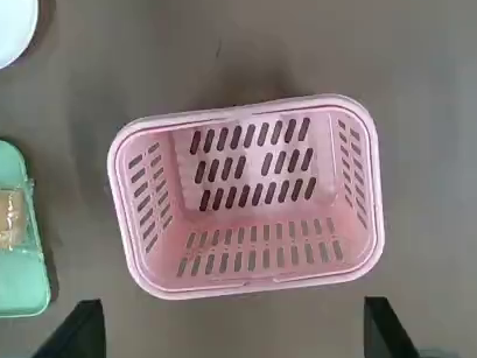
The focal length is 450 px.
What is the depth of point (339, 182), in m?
0.606
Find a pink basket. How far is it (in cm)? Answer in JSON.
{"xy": [254, 198], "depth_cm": 62.5}
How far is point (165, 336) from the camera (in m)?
0.674
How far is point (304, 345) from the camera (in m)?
0.670
